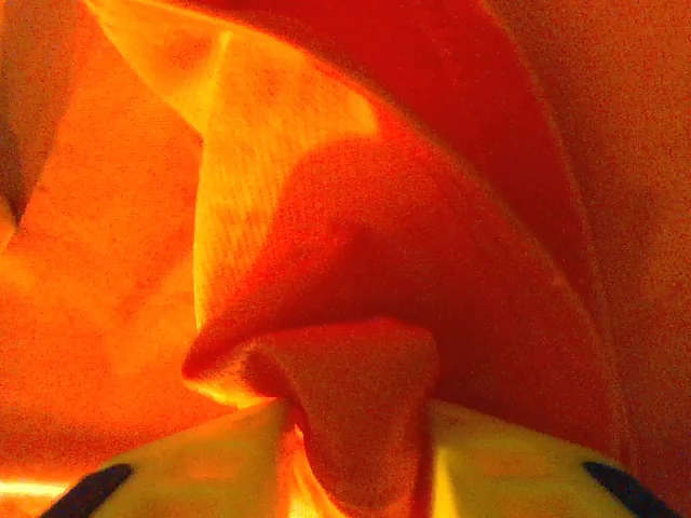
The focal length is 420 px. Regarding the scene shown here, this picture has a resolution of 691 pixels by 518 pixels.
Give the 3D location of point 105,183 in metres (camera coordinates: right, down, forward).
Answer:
(-0.086, -0.028, 0.150)

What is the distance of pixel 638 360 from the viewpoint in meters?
0.09

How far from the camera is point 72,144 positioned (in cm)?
15.6

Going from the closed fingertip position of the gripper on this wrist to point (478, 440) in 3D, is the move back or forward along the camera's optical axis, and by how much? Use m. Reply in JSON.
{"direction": "back", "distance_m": 0.022}

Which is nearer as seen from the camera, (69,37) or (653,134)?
(653,134)

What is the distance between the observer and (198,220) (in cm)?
12.4

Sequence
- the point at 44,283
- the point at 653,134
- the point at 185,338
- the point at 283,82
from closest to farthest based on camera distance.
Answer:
the point at 653,134 < the point at 283,82 < the point at 185,338 < the point at 44,283

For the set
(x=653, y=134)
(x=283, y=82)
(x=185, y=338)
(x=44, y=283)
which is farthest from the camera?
(x=44, y=283)

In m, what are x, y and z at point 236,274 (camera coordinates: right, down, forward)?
(-0.031, 0.003, 0.118)

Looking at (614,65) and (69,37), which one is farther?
(69,37)

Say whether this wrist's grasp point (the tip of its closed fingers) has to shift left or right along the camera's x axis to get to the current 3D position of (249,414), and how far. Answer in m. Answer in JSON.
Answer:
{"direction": "left", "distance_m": 0.020}

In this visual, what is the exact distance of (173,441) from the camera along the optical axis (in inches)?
2.79

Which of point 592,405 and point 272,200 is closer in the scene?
point 592,405

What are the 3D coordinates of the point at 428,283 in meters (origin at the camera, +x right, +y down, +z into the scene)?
(0.018, 0.005, 0.096)

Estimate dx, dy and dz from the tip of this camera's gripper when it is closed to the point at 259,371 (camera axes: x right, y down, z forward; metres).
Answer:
(-0.021, -0.010, 0.003)

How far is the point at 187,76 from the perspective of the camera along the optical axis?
0.12 metres

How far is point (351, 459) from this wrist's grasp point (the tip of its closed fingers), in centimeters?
1.5

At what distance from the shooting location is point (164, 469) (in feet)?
0.21

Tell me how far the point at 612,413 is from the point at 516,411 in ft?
0.06

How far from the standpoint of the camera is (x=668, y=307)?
0.272 ft

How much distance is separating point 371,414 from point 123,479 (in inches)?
1.69

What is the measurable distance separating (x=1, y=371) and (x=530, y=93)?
22.8 centimetres

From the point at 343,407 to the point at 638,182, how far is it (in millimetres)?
74

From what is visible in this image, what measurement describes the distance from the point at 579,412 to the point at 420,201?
5.5cm

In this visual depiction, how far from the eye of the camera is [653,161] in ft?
0.27

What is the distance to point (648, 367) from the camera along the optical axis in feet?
0.28

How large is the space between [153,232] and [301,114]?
2.73 inches
